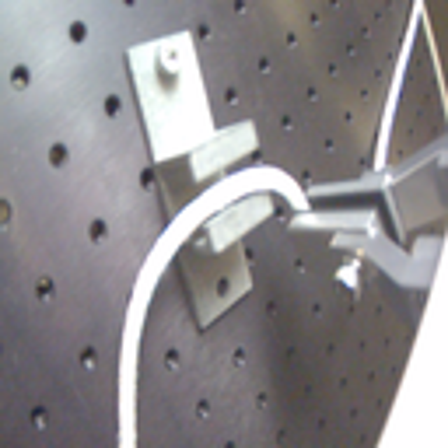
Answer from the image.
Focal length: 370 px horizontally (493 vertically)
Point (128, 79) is 0.0 centimetres above the table.
